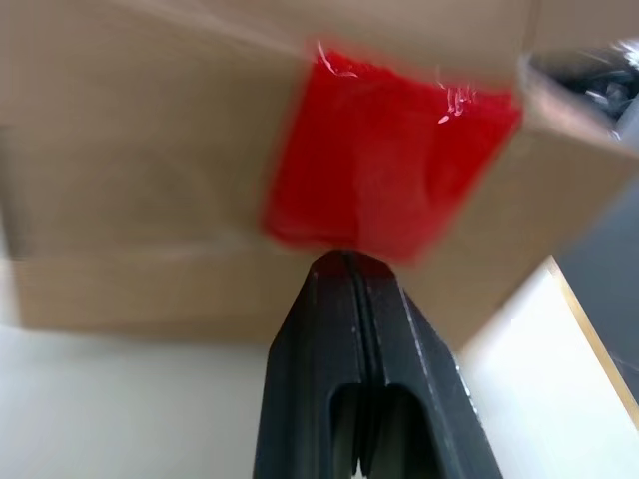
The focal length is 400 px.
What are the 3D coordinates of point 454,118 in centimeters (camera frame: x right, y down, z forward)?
(2.5, -2.3, 7.3)

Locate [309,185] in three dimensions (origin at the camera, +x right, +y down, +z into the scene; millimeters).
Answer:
(-2, -11, 78)

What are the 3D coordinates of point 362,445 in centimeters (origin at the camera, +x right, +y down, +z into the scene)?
(0.7, 3.3, 6.3)

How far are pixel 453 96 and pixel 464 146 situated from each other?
0.035 ft

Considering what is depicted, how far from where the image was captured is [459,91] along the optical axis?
0.233 feet

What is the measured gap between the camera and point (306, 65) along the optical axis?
0.065 metres

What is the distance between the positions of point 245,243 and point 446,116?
5.0 cm

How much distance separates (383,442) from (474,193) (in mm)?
55

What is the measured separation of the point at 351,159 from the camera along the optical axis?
2.93 inches

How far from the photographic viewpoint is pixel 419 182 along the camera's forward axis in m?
0.080

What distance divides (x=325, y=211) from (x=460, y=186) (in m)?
0.029

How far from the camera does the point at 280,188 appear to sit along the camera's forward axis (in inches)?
3.10

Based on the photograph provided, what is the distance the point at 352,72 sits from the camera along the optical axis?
2.60 inches

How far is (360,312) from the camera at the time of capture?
0.067 meters

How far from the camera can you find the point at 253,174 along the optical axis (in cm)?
7.7

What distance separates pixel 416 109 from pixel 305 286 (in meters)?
0.038

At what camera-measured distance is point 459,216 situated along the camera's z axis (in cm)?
9.0

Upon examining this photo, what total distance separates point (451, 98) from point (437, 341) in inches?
1.69
